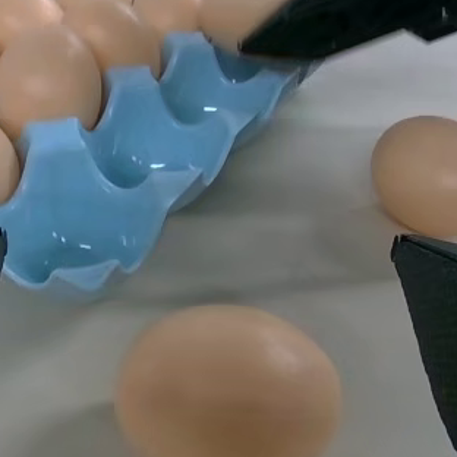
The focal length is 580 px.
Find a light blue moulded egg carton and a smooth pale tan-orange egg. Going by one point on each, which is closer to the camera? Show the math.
Light blue moulded egg carton: at (97, 194), depth ≈ 18.1 cm
Smooth pale tan-orange egg: at (227, 396), depth ≈ 11.4 cm
Comparison: 11.4 < 18.1
Closer: smooth pale tan-orange egg
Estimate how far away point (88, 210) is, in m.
0.181
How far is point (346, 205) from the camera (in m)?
0.213
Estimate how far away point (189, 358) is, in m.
0.118
